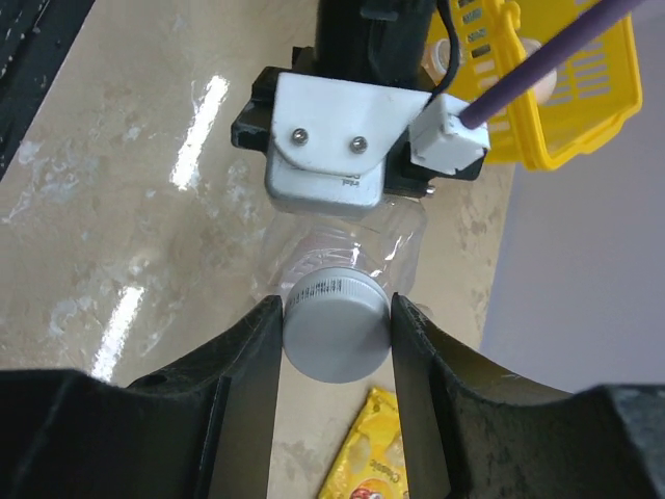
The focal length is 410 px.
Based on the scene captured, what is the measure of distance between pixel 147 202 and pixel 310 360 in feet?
1.070

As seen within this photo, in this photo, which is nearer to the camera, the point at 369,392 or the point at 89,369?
the point at 89,369

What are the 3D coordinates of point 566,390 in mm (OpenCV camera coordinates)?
(18, 11, 33)

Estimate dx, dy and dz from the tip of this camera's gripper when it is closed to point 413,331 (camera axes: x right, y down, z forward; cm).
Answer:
(2.0, 0.2, -4.2)

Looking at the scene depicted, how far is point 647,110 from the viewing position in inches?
26.28

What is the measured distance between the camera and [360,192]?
0.140 metres

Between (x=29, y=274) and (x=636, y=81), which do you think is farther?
(x=636, y=81)

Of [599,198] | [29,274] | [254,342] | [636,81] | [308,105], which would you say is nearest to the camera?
[254,342]

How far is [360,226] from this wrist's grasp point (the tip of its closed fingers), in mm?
37

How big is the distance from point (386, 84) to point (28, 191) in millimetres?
326

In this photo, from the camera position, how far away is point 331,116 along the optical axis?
0.452 ft

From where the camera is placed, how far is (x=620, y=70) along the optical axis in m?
0.554

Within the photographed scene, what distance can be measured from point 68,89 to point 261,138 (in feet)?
0.942

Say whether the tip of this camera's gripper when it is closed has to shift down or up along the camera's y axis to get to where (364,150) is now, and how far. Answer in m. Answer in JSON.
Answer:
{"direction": "up", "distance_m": 0.053}

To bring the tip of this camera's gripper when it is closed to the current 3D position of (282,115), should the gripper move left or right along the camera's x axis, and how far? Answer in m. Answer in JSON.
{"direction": "left", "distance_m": 0.018}

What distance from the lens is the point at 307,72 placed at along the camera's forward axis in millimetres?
199

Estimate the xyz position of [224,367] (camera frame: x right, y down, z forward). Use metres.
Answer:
(-0.023, 0.023, 0.082)

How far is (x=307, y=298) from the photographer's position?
13.4 centimetres

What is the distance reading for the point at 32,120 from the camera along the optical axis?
1.139ft

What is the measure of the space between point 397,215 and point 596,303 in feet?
1.910

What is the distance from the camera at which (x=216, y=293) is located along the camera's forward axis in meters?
0.442

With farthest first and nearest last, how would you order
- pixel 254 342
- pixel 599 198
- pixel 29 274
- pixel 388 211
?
pixel 599 198
pixel 29 274
pixel 388 211
pixel 254 342

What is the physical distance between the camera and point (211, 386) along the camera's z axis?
0.069m

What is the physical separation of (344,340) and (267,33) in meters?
0.460

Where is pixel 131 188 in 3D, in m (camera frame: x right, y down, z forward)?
(-0.203, -0.065, 0.393)

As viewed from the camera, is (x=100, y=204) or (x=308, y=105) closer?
(x=308, y=105)

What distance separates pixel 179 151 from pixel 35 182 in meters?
0.128
